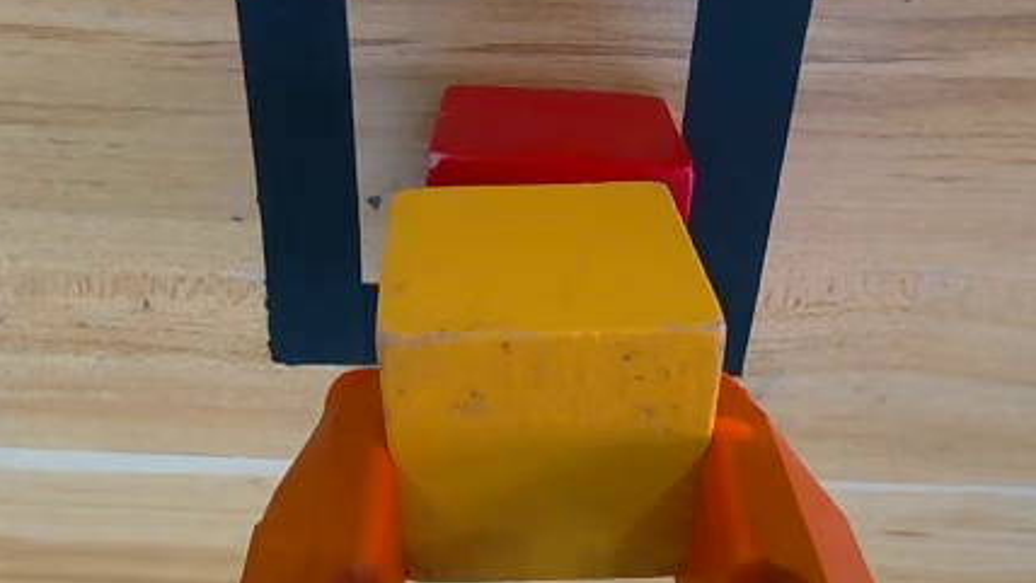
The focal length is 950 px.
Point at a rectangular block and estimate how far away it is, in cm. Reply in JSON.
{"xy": [550, 313], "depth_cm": 11.0}
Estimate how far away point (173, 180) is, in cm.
18.7
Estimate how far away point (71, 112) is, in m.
0.180
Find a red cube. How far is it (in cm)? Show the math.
Location: (502, 136)
Edges: (437, 127), (692, 160)
Apparent span = √((692 - 437)² + (160 - 127)²) = 257 px
Actual span ≈ 4.1 cm
Distance = focal length × actual span / apparent span = 950 × 4.1 / 257 = 15.2 cm
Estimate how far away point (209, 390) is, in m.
0.212
